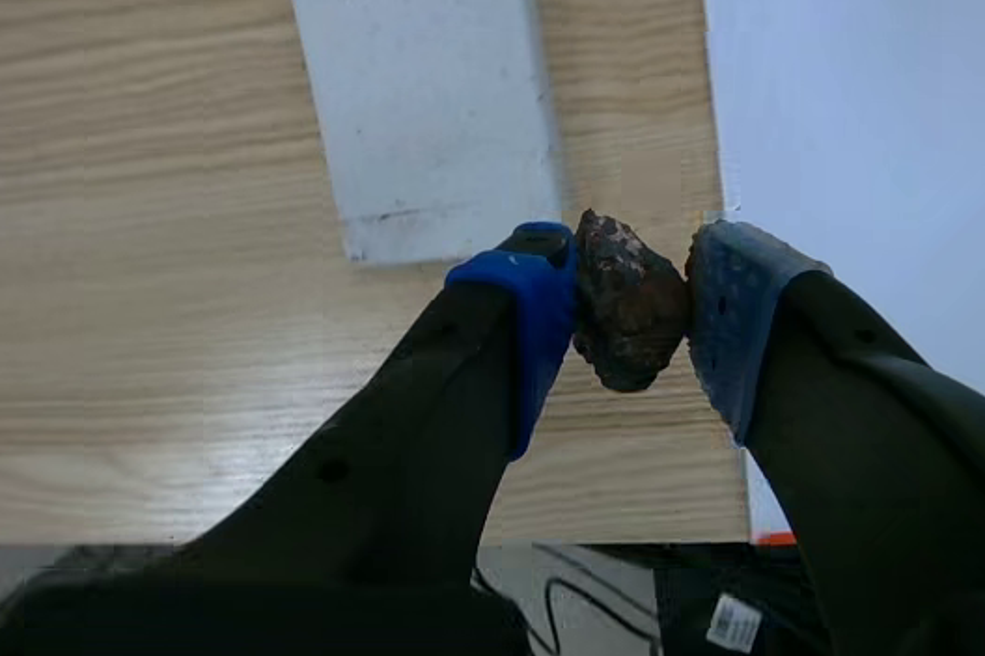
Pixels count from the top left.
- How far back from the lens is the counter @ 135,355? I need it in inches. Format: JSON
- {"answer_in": 9.3}
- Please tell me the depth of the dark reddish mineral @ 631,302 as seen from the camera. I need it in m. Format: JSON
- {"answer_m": 0.135}
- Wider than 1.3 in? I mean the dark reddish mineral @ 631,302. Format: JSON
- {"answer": false}
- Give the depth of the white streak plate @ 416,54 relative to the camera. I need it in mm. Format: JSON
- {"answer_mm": 185}
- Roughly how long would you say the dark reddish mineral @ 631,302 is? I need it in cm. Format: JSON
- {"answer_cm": 3.2}
